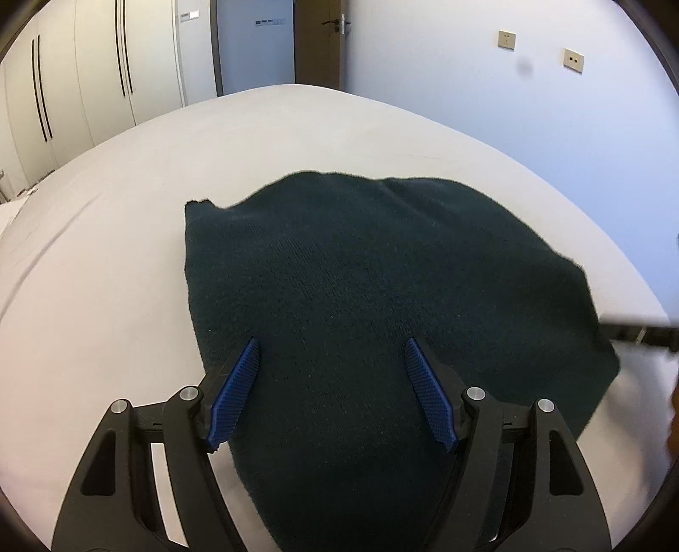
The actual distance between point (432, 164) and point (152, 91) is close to 1983 mm.
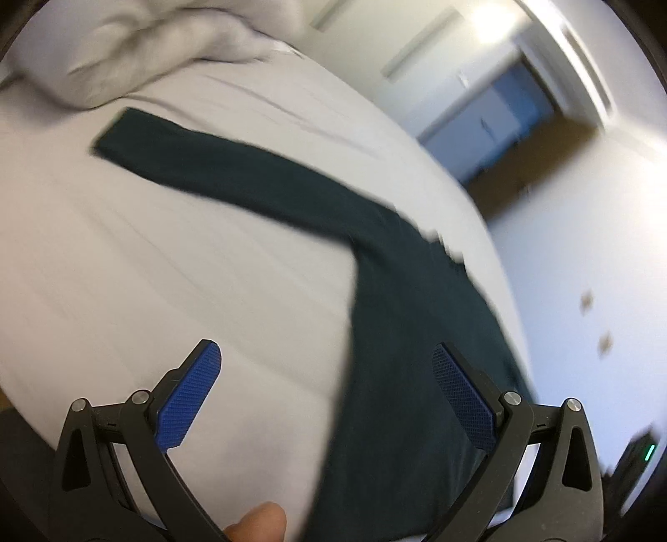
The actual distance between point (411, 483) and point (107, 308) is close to 325 mm.
